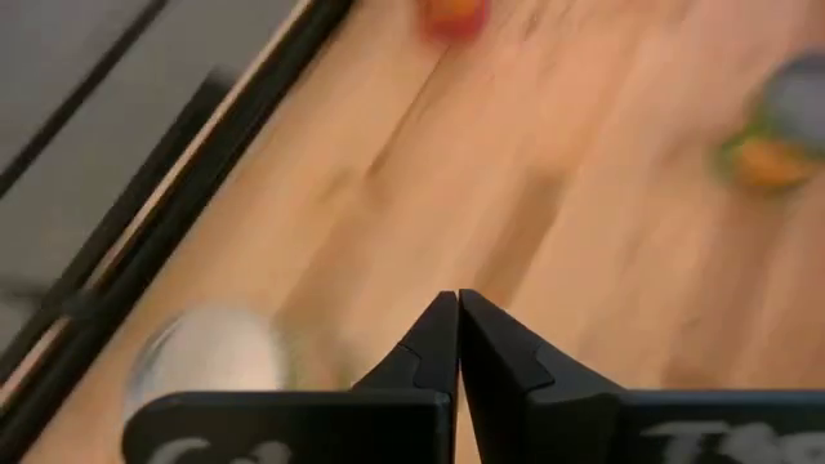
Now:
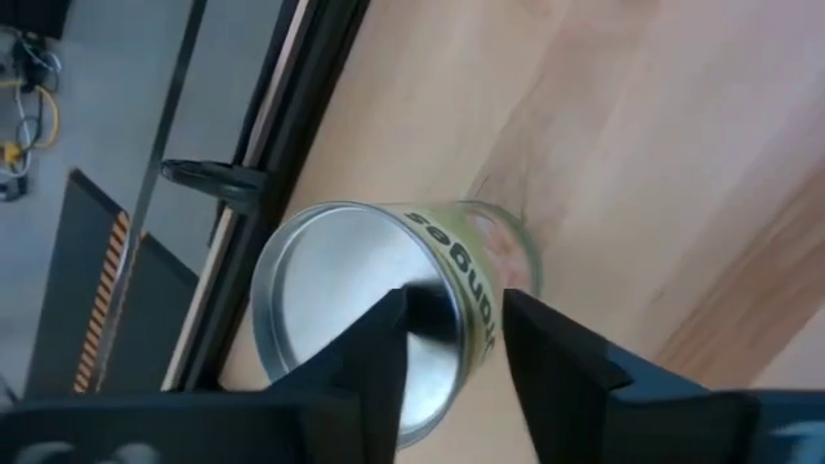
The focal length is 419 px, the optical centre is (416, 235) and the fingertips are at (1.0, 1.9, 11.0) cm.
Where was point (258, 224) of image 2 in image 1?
[91, 336]
